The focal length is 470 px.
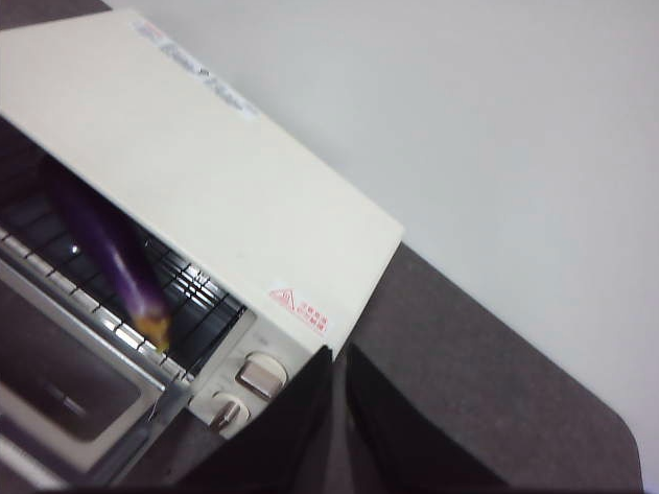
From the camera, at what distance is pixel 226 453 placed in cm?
7.3

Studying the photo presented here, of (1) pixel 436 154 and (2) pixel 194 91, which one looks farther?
(1) pixel 436 154

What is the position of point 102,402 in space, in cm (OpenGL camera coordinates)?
(-20.7, -14.2, -43.6)

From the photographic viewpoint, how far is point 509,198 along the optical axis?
2.311ft

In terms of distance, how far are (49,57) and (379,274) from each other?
1.057 ft

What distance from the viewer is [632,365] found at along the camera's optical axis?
77.0cm

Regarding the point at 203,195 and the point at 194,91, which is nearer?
the point at 203,195

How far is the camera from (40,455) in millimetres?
388

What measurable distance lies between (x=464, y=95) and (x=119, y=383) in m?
0.551

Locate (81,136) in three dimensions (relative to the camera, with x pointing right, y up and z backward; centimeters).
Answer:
(-17.9, 8.0, -34.6)

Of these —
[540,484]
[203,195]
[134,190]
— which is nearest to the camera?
[134,190]

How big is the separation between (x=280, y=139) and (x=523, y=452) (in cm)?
55.2

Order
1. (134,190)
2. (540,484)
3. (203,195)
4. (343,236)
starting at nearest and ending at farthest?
1. (134,190)
2. (203,195)
3. (343,236)
4. (540,484)

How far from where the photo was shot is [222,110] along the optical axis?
1.480ft

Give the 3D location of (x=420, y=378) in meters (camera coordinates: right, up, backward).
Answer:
(0.127, -0.184, -0.658)

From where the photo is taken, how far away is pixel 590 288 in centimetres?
72.8

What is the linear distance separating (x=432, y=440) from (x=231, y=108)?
1.424ft

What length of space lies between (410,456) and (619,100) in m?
0.650

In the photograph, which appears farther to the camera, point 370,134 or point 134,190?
point 370,134

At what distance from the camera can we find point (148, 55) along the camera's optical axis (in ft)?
1.459

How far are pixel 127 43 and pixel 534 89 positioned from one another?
48.3cm

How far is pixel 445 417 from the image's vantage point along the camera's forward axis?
639 mm

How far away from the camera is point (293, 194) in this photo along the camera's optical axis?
1.405 feet
